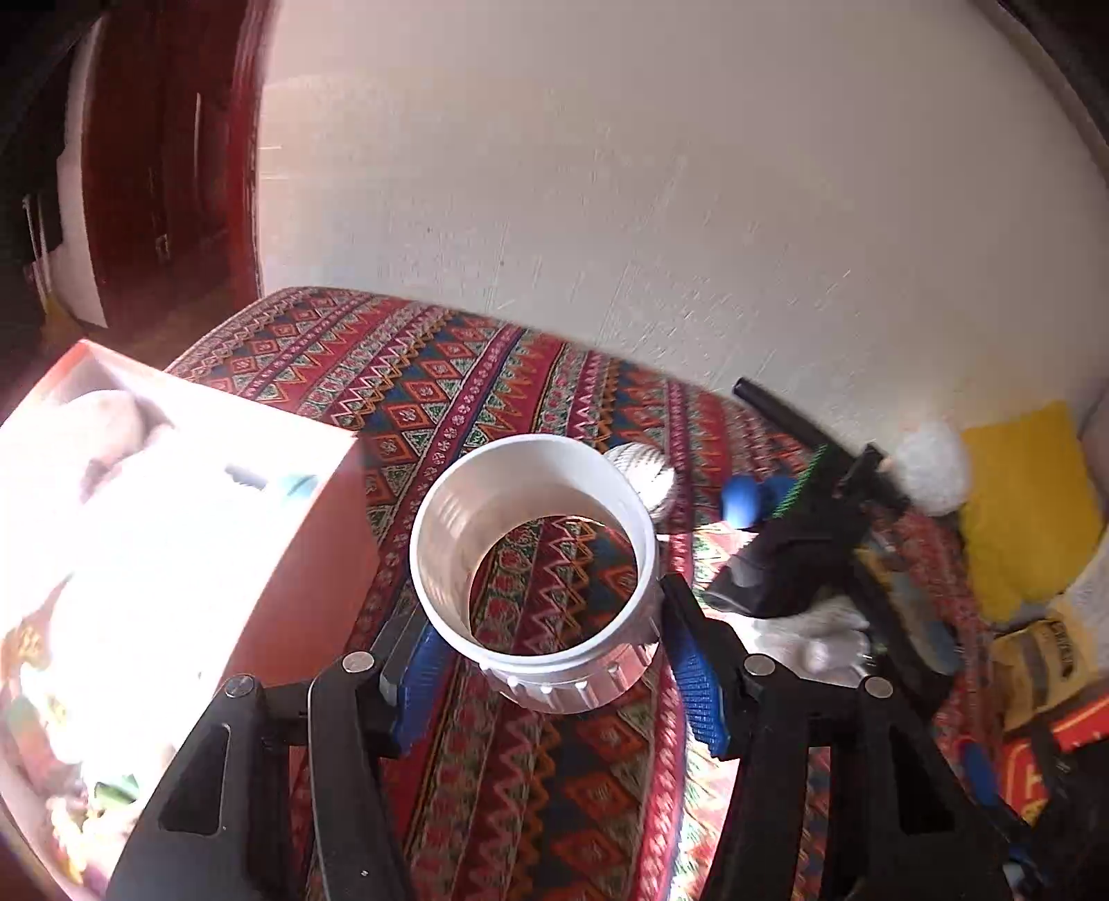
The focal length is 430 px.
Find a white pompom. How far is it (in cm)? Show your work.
Pixel: (644, 467)
Edge pixels: (625, 443), (672, 505)
Apparent size = √((672 - 625)² + (505 - 443)²) = 78 px
Actual size ≈ 6.1 cm
Depth = focal length · actual size / apparent size = 430 · 6.1 / 78 = 33.6 cm
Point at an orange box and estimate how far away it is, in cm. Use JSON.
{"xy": [306, 586], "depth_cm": 15.9}
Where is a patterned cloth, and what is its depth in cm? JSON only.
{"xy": [510, 802], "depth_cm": 18.4}
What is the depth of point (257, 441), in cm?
18.7
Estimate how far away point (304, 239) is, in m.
0.560
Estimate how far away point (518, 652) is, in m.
0.249
